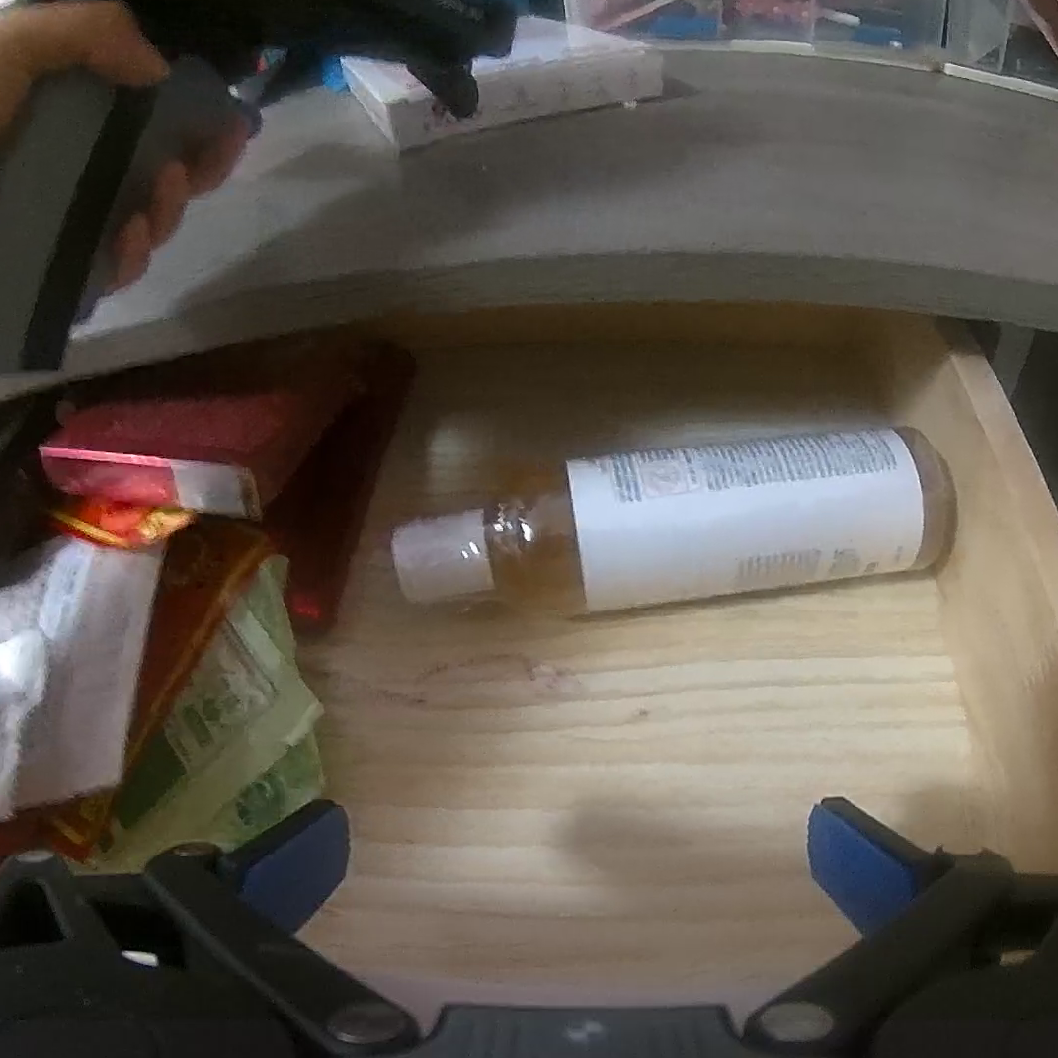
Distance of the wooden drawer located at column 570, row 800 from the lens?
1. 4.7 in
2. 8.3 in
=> 2.
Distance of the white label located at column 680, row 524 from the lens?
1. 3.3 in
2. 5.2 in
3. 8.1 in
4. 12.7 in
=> 3.
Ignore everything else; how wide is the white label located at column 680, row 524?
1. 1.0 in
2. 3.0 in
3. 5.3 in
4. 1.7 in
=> 4.
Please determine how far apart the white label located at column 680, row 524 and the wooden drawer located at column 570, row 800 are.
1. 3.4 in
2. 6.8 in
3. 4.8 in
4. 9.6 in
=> 1.
